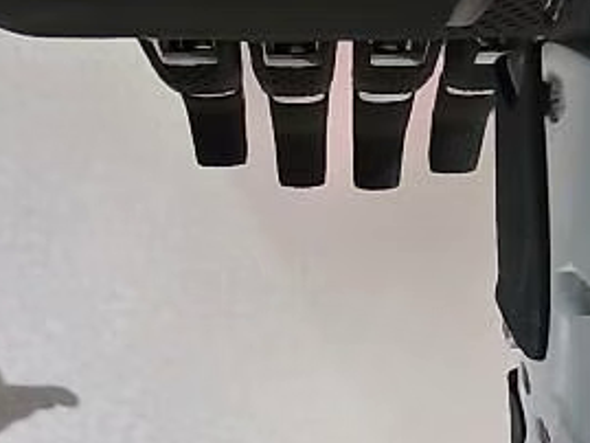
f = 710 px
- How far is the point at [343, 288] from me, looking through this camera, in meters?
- The point at [343, 288] sits about 0.863 m away.
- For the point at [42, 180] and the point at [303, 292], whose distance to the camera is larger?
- The point at [303, 292], by depth.
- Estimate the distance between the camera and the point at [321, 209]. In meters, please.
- About 0.908 m from the camera.
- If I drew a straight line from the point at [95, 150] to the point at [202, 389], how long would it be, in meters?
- About 0.273 m, straight-line.
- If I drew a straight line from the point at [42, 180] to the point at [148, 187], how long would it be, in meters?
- I'd say 0.109 m.
